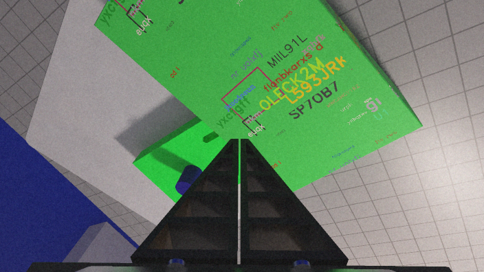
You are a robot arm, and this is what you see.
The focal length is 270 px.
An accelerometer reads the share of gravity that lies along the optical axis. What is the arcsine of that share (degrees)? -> 52°
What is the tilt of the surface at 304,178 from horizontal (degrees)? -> 0°
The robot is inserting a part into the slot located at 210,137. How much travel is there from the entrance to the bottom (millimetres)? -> 9 mm
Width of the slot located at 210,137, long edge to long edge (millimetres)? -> 9 mm
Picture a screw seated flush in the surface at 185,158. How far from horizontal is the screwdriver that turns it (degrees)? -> 90°
